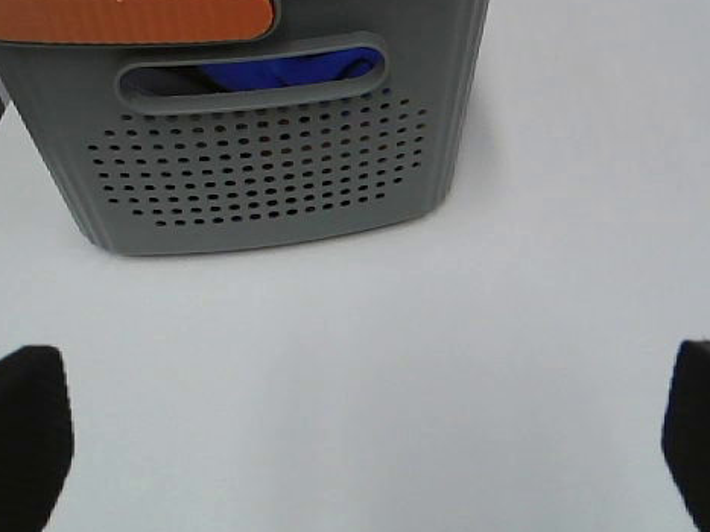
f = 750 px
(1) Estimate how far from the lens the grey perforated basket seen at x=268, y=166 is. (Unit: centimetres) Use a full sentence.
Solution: From the viewpoint of this photo, the grey perforated basket seen at x=268, y=166 is 39.1 centimetres away.
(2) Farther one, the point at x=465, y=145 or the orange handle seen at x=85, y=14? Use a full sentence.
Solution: Between the point at x=465, y=145 and the orange handle seen at x=85, y=14, the one lying at greater depth is the point at x=465, y=145.
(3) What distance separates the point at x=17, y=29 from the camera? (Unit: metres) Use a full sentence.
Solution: The estimated depth of the point at x=17, y=29 from the camera is 0.296 metres.
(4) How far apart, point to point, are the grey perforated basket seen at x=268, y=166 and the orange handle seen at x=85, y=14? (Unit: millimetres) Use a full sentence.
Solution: The distance of the grey perforated basket seen at x=268, y=166 from the orange handle seen at x=85, y=14 is about 126 millimetres.
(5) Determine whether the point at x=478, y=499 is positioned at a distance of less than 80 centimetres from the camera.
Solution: Yes
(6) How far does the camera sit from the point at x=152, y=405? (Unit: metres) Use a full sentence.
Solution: The camera sees the point at x=152, y=405 at a depth of 0.398 metres.
